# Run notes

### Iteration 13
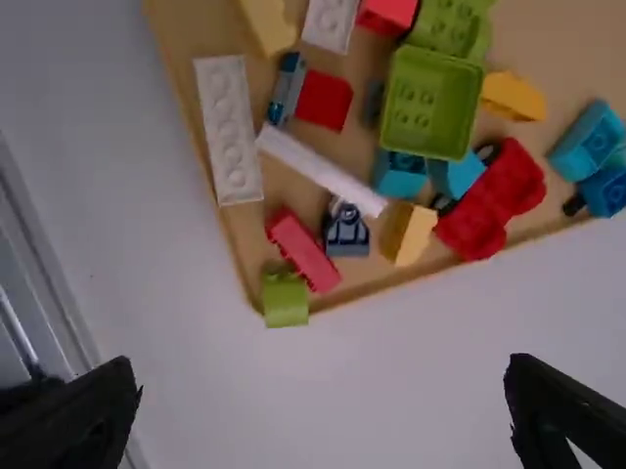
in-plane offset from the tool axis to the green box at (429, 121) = 0.074 m to the right and 0.030 m up

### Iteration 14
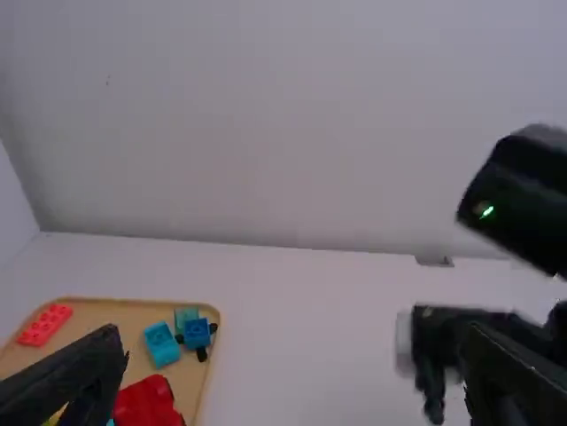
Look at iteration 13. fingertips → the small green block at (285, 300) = 0.187 m

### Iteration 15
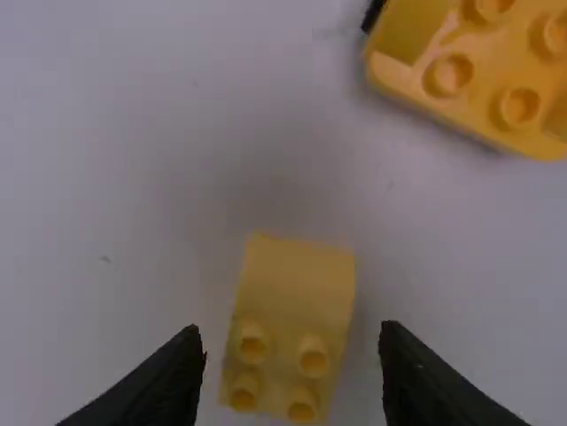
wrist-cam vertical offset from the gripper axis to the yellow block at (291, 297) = 0.015 m up
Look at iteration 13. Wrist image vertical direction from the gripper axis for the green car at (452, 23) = up

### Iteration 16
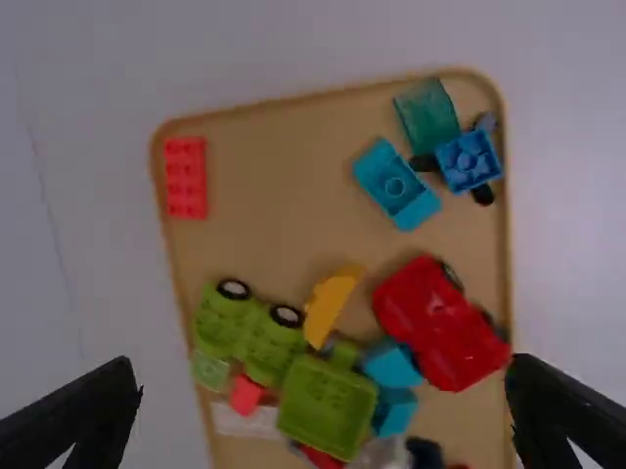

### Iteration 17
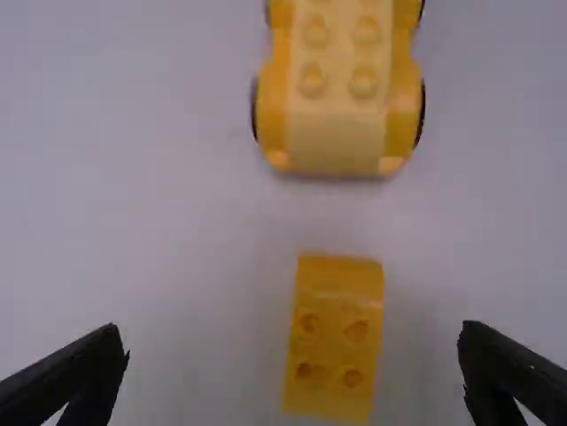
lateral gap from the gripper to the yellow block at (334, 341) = 0.014 m to the right

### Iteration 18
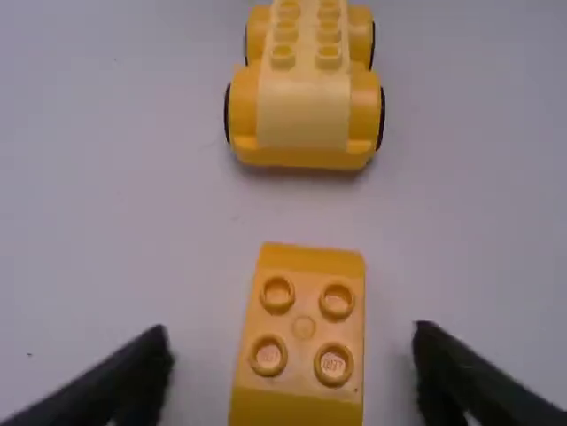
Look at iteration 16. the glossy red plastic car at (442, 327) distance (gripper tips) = 0.190 m
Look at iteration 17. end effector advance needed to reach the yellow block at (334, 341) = 0.017 m
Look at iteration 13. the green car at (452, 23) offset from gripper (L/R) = 0.087 m to the right
